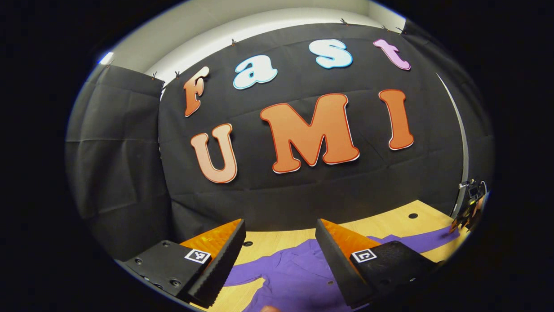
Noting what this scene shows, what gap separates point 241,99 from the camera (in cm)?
66.2

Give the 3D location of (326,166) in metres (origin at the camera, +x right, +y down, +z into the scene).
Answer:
(0.215, 0.052, 0.596)

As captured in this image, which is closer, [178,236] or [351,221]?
[351,221]

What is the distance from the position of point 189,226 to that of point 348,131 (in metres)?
1.199

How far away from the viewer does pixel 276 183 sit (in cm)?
67.0

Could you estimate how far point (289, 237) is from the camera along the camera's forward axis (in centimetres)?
66.0

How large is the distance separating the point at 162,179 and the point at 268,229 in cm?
85.0

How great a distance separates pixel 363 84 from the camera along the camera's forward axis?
493 millimetres

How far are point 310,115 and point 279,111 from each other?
0.434ft

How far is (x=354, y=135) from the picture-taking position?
1.784 feet

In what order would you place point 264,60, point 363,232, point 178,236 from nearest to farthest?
point 363,232 → point 264,60 → point 178,236

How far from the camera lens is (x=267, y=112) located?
609 millimetres

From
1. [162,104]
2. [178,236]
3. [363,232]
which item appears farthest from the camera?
[162,104]

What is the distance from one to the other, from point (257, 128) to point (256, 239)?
0.681 meters

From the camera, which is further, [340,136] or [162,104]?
[162,104]

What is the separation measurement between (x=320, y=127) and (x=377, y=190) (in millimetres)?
464

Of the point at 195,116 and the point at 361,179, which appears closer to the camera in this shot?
the point at 361,179

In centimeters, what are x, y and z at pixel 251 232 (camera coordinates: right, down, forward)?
(-16.3, 54.5, 77.5)

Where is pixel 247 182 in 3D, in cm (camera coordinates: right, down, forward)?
(-14.9, 15.4, 70.7)

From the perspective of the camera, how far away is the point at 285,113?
0.588 meters

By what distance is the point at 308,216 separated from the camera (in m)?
0.681

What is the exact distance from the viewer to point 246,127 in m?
0.660

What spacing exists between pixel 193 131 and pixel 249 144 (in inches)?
16.57
